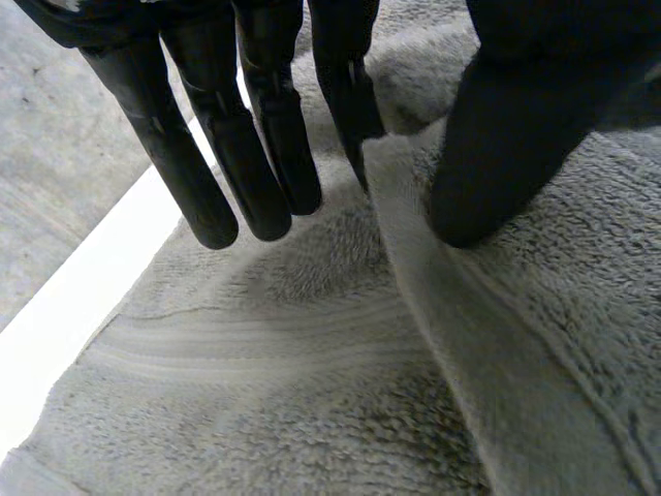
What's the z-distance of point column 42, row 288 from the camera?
48.7 cm

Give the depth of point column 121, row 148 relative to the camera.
55.8 cm

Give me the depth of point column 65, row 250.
51.4 cm

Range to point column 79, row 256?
49.8 cm

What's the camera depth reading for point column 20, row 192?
48.1 cm

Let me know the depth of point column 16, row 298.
48.0 cm

